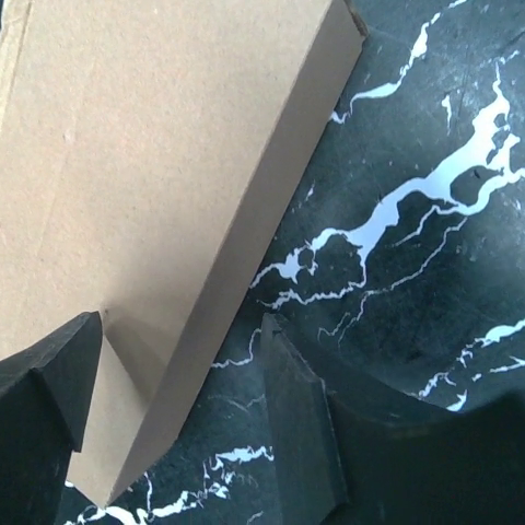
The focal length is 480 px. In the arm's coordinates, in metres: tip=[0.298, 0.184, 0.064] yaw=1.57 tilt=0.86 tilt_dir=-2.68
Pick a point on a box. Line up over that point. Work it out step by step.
Box: pixel (164, 98)
Where the gripper would land: (177, 323)
Error right in the image ≈ 0.001 m
Error up in the image ≈ 0.067 m
Image right, in the arm's axes = (cos(yaw), sin(yaw)) = (cos(1.57), sin(1.57)) = (0.001, 1.000)
Image up, in the arm's axes = (-sin(yaw), cos(yaw)) = (-1.000, 0.001)
Move = error right * image right + error up * image up = 0.001 * (0.001, 1.000) + 0.067 * (-1.000, 0.001) = (-0.067, 0.001) m
New position = tip + move = (0.298, 0.184) + (-0.067, 0.001) = (0.231, 0.185) m
Length of the move = sqrt((-0.067)^2 + 0.001^2) = 0.067 m
Already lined up (within 0.02 m)? 0.067 >= 0.02, so no
